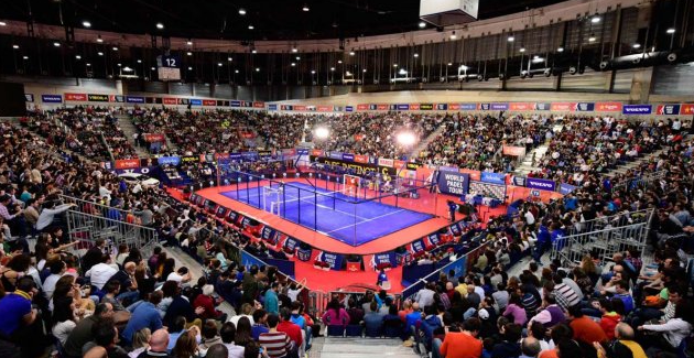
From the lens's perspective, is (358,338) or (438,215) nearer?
(358,338)

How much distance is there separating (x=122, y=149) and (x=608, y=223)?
37046 millimetres

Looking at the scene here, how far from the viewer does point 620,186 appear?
716 inches

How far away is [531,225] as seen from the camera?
16469 mm

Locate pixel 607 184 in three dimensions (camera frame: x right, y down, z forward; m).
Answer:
(13.78, 0.29, 19.80)

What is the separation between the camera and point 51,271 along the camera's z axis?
6.22 m

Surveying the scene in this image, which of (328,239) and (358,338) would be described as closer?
(358,338)

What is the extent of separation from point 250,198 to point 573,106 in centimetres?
2754

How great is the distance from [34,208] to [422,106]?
3795 centimetres

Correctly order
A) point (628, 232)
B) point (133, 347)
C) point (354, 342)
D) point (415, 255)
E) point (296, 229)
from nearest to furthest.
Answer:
point (133, 347)
point (354, 342)
point (628, 232)
point (415, 255)
point (296, 229)

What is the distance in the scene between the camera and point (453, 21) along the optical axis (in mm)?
11124

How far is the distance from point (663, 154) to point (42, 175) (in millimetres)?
31269

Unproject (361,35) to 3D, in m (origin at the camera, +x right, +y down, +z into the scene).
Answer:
(1.53, -14.83, 38.48)

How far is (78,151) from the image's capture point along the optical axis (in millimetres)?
30234

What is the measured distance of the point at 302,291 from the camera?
1171 cm

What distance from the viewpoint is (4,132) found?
79.1 ft

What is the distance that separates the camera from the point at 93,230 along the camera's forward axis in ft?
40.5

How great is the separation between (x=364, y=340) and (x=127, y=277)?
538cm

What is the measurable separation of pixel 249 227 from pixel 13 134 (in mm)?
17292

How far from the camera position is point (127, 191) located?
21.4 m

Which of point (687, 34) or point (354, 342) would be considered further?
point (687, 34)

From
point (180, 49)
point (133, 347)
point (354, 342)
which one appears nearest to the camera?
point (133, 347)

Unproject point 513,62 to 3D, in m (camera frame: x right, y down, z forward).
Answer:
(14.76, -10.33, 33.09)
